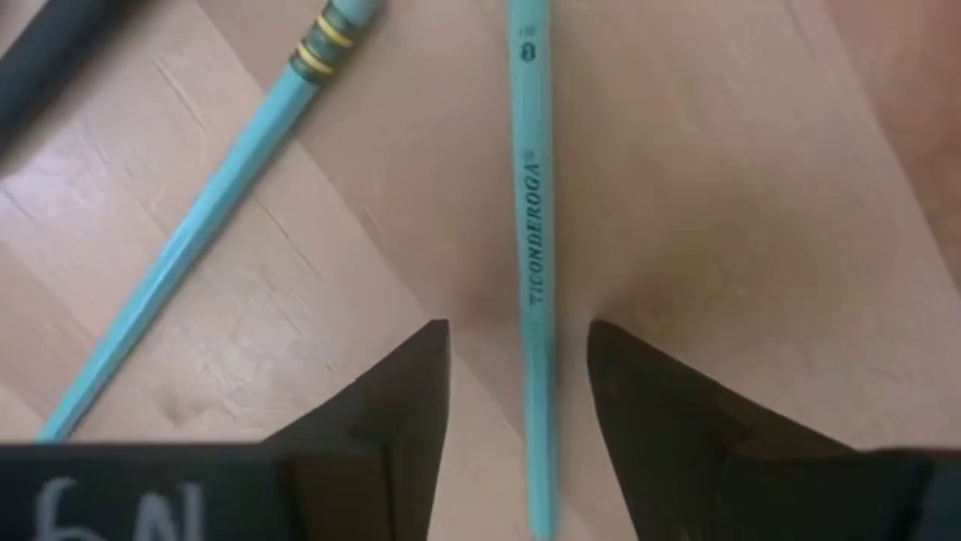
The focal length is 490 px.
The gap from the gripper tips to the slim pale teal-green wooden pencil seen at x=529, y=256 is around 0.9 inches.
